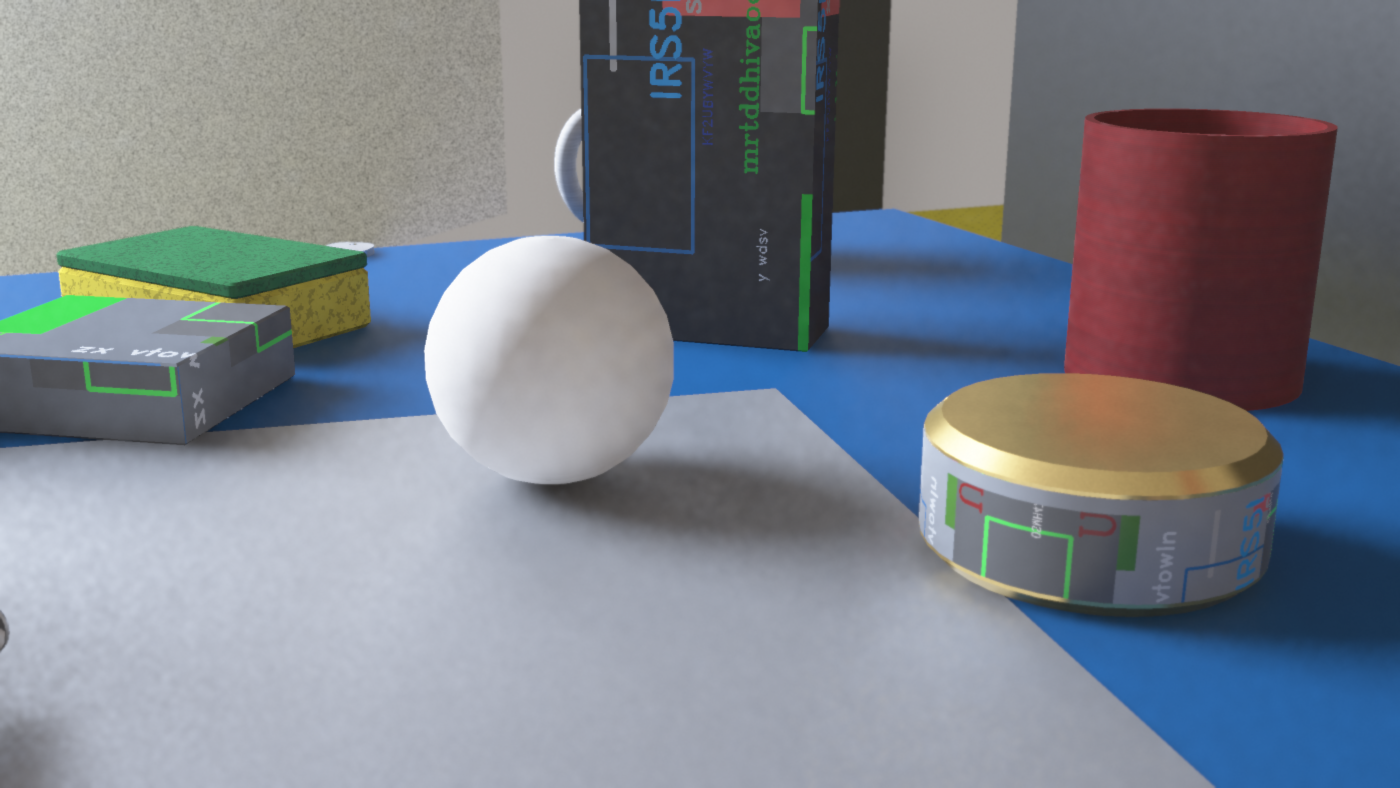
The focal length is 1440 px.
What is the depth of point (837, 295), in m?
0.629
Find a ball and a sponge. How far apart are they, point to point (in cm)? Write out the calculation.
Ball: at (549, 360), depth ≈ 36.6 cm
Sponge: at (229, 275), depth ≈ 52.4 cm
Gap across the image ≈ 13.8 cm
Depth gap = 52.4 - 36.6 = 15.8 cm
Straight-line distance = √(gap across the image² + depth gap²) = √(13.8² + 15.8²) = 21.0 cm
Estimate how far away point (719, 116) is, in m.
0.523
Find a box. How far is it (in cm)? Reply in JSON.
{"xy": [138, 366], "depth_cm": 42.9}
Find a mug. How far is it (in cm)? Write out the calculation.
Position in the image: (1199, 249)
Edges: (1075, 236), (1318, 269)
Apparent size = √((1318 - 1075)² + (269 - 236)²) = 245 px
Physical size ≈ 7.8 cm
Depth = focal length · physical size / apparent size = 1440 · 7.8 / 245 = 45.8 cm
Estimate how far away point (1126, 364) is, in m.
0.480
